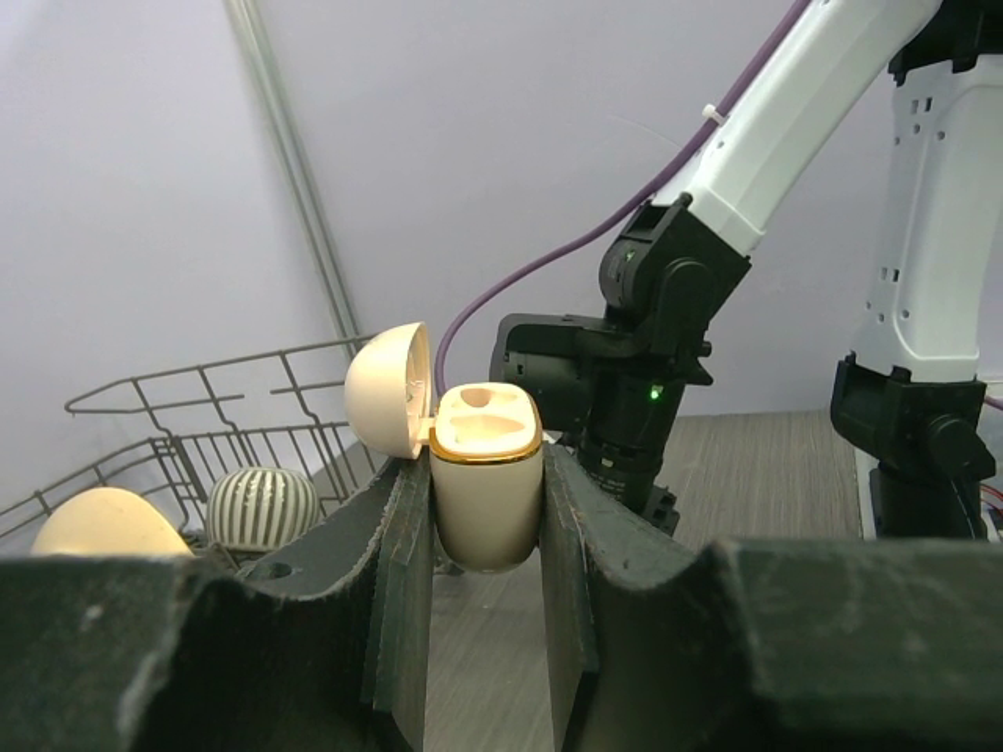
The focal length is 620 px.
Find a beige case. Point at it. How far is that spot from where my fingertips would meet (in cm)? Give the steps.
Where the fingertips would meet: at (489, 455), depth ≈ 14.9 cm
Beige case: at (486, 431), depth ≈ 12.1 cm
Ahead = object depth − fingertip depth = 12.1 − 14.9 = -2.8 cm
Right of the fingertips ≈ 0.0 cm
Down from the fingertips ≈ -0.8 cm
Distance = √(ahead² + right² + down²) = √((-2.8)² + 0.0² + (-0.8)²) = 2.9 cm
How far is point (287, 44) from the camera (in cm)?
87.9
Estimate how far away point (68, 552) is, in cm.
35.2
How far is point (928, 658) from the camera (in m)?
0.031
